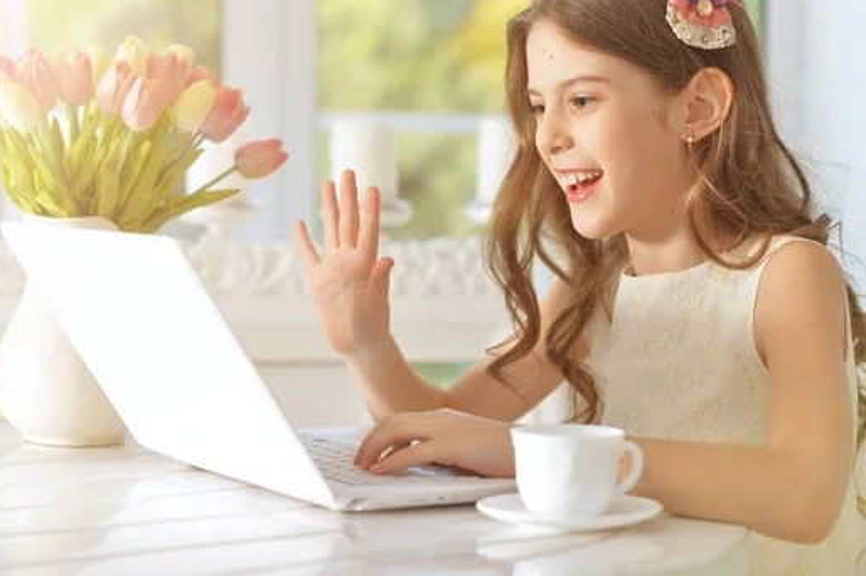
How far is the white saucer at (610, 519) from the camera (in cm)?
168.4
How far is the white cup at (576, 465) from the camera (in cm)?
167.1
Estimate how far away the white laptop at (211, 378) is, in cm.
181.2
